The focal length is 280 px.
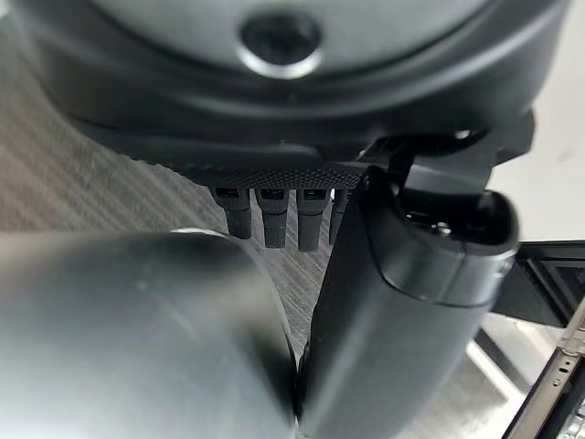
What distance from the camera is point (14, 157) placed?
48.4 centimetres

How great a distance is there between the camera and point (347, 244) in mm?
66

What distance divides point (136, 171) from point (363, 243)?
0.606 m

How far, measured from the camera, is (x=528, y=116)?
0.198ft

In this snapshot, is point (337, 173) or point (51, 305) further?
point (337, 173)

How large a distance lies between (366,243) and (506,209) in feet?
0.104

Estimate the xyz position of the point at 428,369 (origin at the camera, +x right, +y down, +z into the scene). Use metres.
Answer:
(0.030, 0.034, 0.067)

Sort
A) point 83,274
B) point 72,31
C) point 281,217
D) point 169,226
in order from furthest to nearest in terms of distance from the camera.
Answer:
point 169,226 → point 281,217 → point 83,274 → point 72,31

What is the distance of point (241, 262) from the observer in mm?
104

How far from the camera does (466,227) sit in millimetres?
63

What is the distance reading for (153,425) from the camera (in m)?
0.059

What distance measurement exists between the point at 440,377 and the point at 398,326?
2.2 centimetres

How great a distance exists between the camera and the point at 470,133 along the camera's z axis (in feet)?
0.193

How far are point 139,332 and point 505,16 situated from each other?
0.307 ft

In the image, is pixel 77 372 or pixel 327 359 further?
pixel 327 359

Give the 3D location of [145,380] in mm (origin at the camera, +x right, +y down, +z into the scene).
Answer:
(-35, 33, 62)

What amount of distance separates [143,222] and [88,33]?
1.899 feet

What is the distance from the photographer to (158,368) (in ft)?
0.211

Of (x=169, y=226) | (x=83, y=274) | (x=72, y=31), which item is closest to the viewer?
(x=72, y=31)

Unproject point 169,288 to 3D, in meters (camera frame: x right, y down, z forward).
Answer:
(-0.039, 0.017, 0.079)

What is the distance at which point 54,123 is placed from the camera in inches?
19.80

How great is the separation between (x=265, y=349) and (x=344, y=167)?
0.063 metres

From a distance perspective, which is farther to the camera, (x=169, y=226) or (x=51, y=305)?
(x=169, y=226)
